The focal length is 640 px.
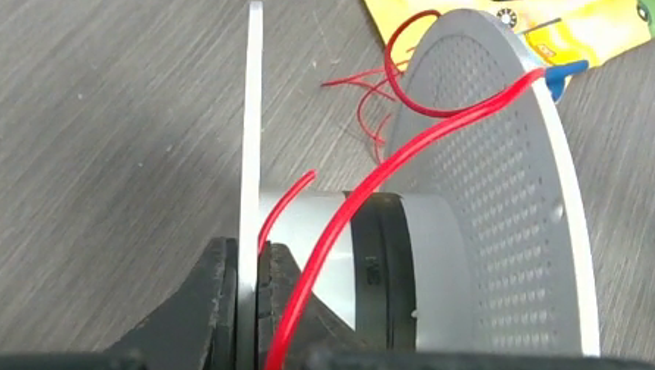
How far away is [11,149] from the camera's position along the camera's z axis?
35.5 centimetres

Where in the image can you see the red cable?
[281, 351]

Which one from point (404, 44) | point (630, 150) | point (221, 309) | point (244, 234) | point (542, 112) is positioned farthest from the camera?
point (630, 150)

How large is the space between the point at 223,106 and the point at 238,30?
62 mm

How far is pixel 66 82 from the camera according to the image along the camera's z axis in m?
0.38

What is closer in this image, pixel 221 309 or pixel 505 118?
pixel 221 309

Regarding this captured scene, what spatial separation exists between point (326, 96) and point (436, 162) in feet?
0.85

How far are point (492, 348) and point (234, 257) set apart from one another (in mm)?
71

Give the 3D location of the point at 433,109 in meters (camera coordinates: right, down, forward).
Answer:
(0.031, -0.023, 0.193)

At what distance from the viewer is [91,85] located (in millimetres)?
387

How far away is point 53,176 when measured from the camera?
1.178 feet

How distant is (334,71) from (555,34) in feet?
0.66

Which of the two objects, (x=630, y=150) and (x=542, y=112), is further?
(x=630, y=150)

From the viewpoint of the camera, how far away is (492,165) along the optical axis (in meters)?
0.16

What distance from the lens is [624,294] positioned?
1.622 feet

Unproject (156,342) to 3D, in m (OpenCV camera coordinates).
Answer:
(-0.023, 0.021, 0.083)

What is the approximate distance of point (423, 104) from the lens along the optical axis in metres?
0.21

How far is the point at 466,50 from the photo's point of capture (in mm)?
181
